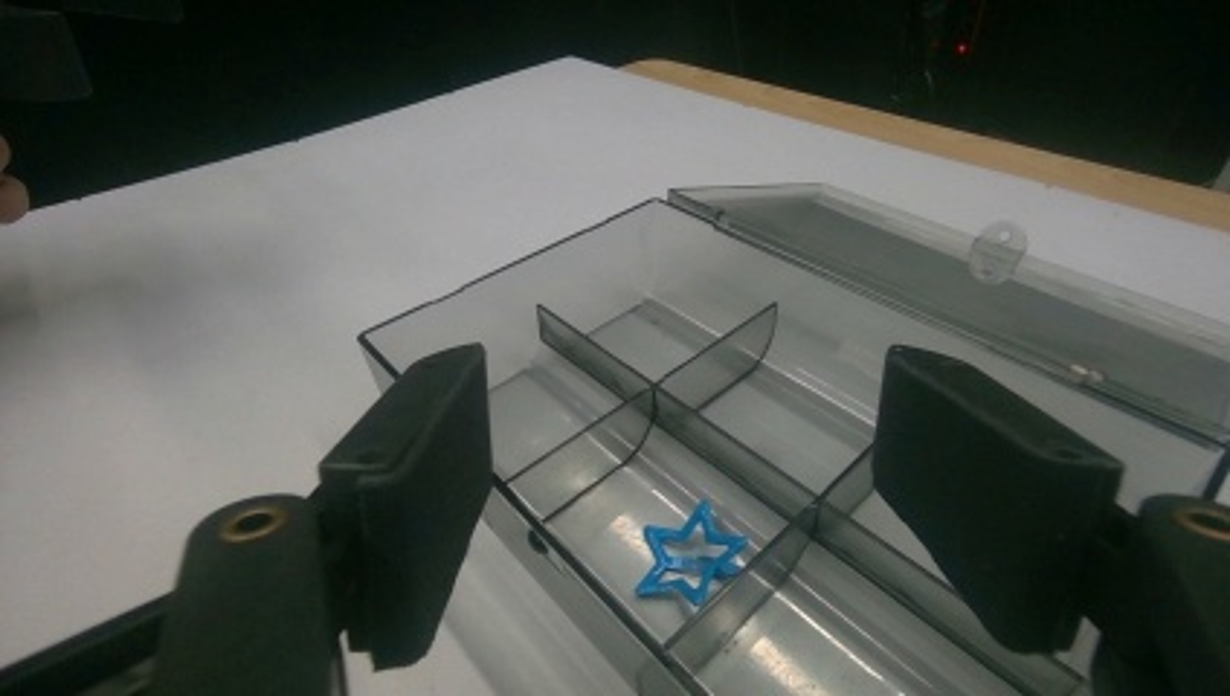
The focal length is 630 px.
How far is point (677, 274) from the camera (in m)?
0.255
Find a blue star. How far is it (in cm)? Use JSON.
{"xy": [712, 569], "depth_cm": 16.7}
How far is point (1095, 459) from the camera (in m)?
0.063
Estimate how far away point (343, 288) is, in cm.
29.3
